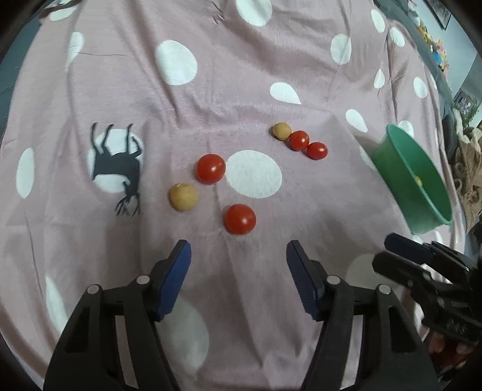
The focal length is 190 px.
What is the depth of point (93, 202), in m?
0.146
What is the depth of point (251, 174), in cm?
21.2
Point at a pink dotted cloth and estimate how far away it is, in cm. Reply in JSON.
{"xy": [211, 90], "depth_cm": 22.0}
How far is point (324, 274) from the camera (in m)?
0.080
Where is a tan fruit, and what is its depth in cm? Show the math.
Location: (183, 197)
Opposite edges: (179, 183), (186, 211)
Size in pixels = sqrt((186 - 179)^2 + (211 - 183)^2) = 29 px
Real size ≈ 2.7 cm
Depth = focal length * real size / size in pixels = 190 * 2.7 / 29 = 17.7 cm
